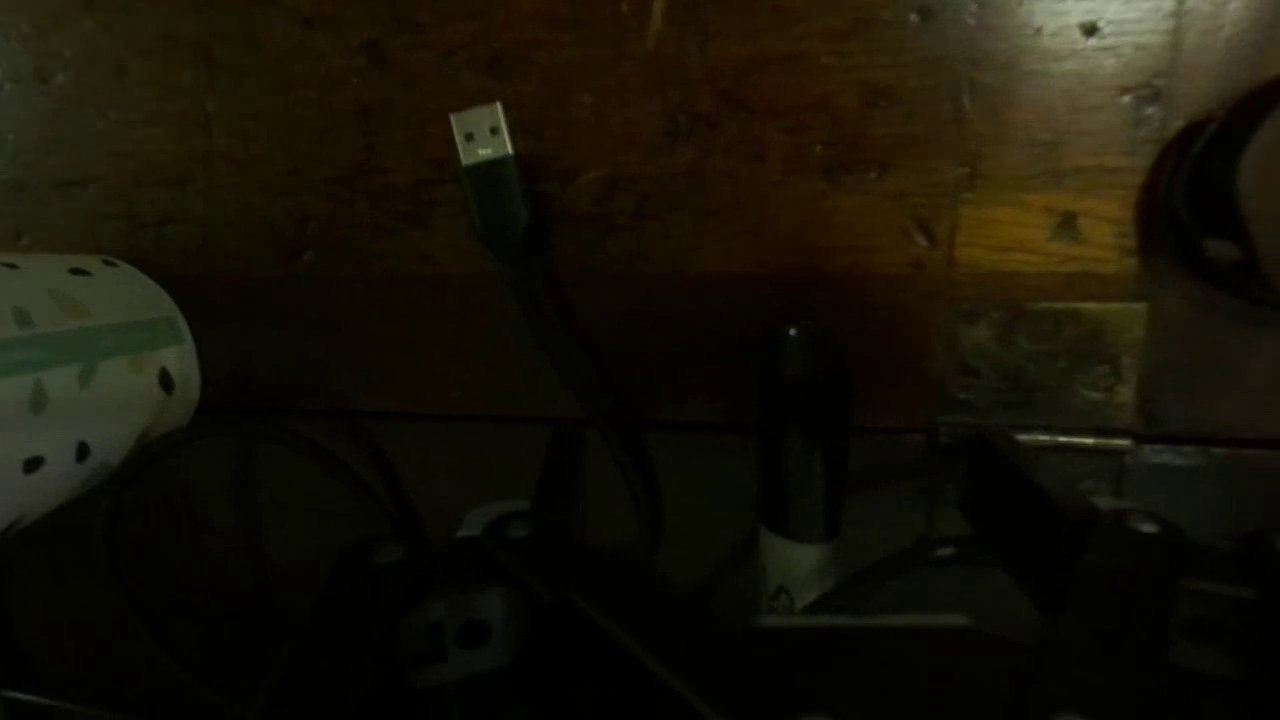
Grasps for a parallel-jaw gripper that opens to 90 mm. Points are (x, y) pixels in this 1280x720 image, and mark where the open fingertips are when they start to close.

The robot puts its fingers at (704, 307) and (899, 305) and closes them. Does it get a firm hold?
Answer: No

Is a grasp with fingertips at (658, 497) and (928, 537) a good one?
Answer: Yes

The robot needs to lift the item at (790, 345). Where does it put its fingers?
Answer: [[709, 468], [892, 473]]

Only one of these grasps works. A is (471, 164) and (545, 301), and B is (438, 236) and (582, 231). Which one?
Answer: B

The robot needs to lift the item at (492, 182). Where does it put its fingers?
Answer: [[435, 218], [578, 189]]

